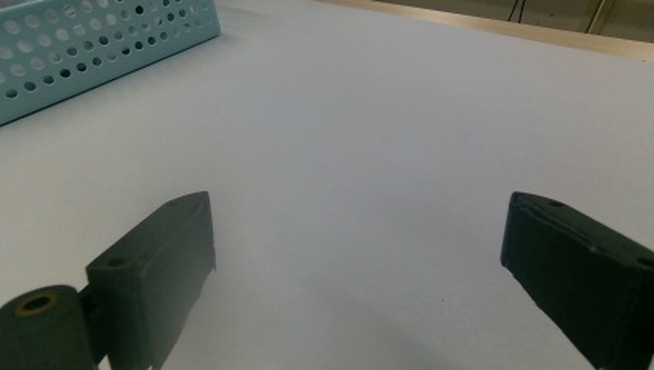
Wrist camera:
depth at point (53, 250): 8 in
sensor-to-point (627, 30) distance: 42 in
front-most of point (145, 150), point (478, 244): Point (478, 244)
